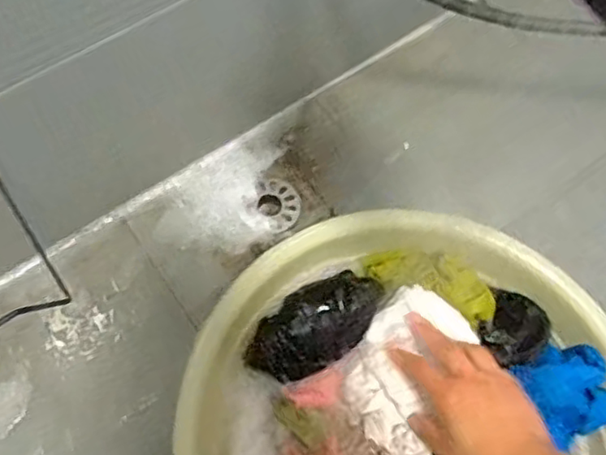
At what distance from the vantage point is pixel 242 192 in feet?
2.564

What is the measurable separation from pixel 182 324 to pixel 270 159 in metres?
0.228

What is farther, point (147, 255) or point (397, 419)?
point (147, 255)

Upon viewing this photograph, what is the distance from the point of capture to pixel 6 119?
55.8cm

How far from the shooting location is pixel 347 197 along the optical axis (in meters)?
0.806

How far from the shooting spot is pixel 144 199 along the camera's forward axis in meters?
0.756

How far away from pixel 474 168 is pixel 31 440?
0.635 metres

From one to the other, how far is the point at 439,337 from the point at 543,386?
10.6 centimetres

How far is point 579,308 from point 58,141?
0.505 m

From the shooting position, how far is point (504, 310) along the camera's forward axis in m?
0.636

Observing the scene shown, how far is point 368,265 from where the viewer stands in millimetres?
636

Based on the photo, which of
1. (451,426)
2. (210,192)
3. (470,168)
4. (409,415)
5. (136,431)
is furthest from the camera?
(470,168)

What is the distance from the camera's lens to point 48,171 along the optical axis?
23.57 inches

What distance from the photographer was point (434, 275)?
0.613 metres

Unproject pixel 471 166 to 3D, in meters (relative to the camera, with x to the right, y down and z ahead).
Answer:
(0.226, -0.083, 0.888)

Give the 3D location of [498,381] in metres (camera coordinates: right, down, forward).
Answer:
(0.155, 0.122, 0.538)

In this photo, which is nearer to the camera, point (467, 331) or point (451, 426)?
point (451, 426)

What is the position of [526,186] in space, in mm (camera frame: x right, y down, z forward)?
(291, -55, 869)

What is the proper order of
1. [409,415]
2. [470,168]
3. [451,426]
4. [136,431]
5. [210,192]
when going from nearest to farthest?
[451,426], [409,415], [136,431], [210,192], [470,168]

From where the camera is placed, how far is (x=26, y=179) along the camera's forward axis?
588mm

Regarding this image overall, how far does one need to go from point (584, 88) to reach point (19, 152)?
0.662m

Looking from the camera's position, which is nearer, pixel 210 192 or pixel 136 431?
pixel 136 431

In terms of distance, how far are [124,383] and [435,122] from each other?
52.7 centimetres
